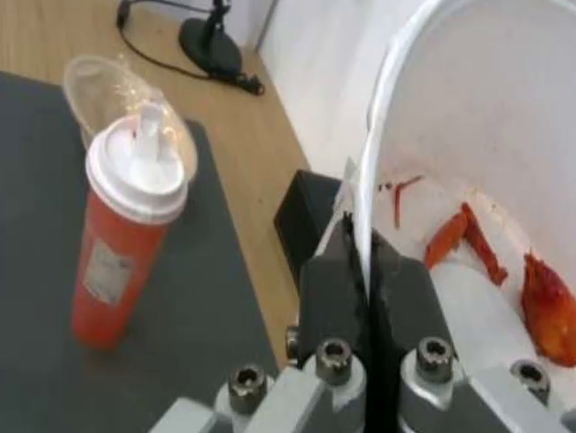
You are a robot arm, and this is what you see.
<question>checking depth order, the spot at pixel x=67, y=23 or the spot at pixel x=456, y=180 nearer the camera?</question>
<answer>spot at pixel x=456, y=180</answer>
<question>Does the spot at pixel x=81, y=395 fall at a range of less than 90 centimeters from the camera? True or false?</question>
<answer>true</answer>
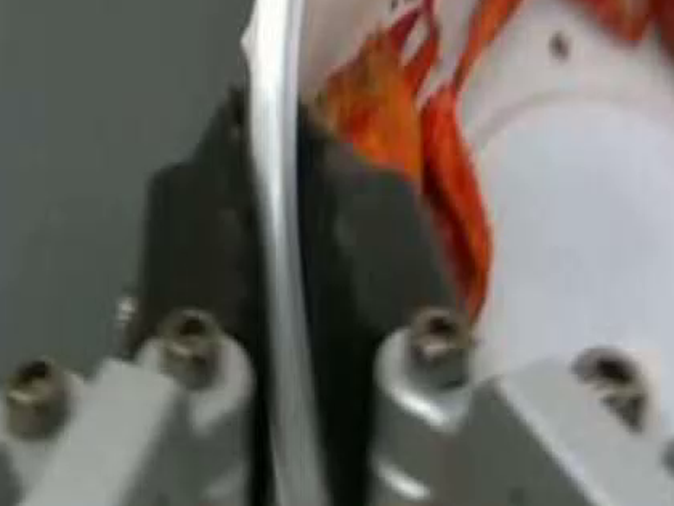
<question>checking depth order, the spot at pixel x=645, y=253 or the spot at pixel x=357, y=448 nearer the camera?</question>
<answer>spot at pixel x=357, y=448</answer>
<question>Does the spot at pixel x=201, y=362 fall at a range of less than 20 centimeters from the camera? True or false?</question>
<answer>true</answer>
